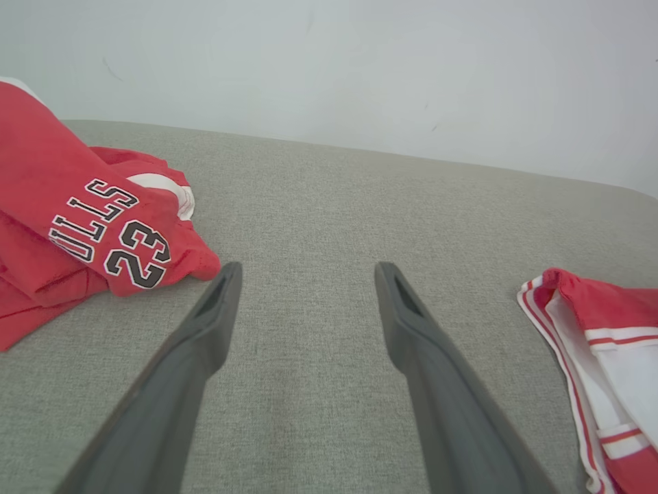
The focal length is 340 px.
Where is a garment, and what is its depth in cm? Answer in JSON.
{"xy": [22, 220], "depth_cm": 16.8}
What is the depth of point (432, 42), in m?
0.539
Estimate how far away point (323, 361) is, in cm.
20.5
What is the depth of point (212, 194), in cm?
30.8
